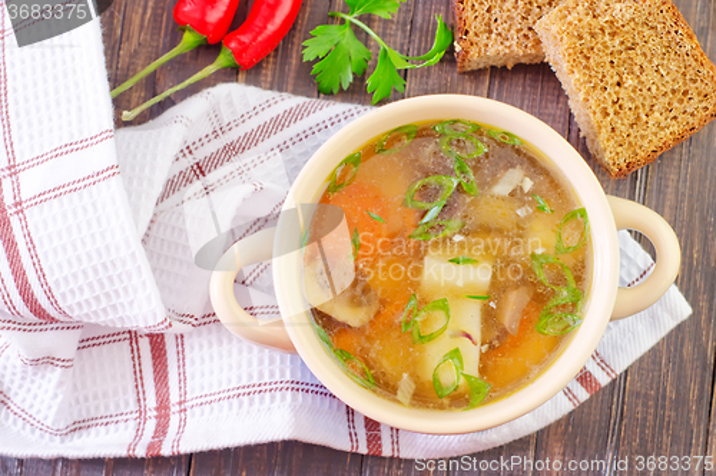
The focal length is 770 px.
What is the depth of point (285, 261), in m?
0.28
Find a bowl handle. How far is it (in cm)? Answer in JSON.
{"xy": [228, 297], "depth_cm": 27.3}
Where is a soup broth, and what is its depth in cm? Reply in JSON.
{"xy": [447, 264], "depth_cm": 28.2}
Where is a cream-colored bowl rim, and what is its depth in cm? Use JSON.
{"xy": [592, 307], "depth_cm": 27.5}
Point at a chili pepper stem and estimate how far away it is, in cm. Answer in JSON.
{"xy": [205, 72], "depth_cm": 33.6}
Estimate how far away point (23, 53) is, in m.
0.31
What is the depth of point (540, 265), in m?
0.28
